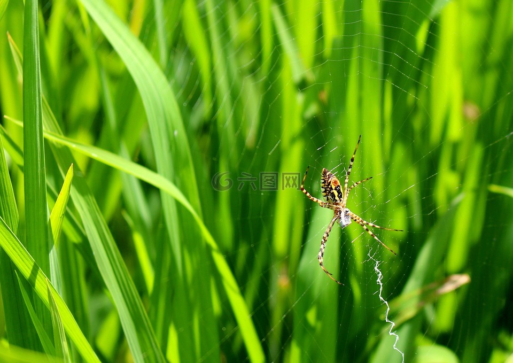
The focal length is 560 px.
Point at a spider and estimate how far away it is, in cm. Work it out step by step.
Location: (340, 206)
Opposite edges: (342, 284), (360, 134)
Apparent size = sqrt((360 - 342)^2 + (284 - 134)^2) = 151 px
Physical size: about 4.3 cm
Distance from the camera = focal length * physical size / apparent size = 560 * 4.3 / 151 = 15.9 cm
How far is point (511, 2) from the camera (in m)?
0.133
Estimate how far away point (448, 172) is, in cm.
13.5
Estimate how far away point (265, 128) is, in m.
0.139
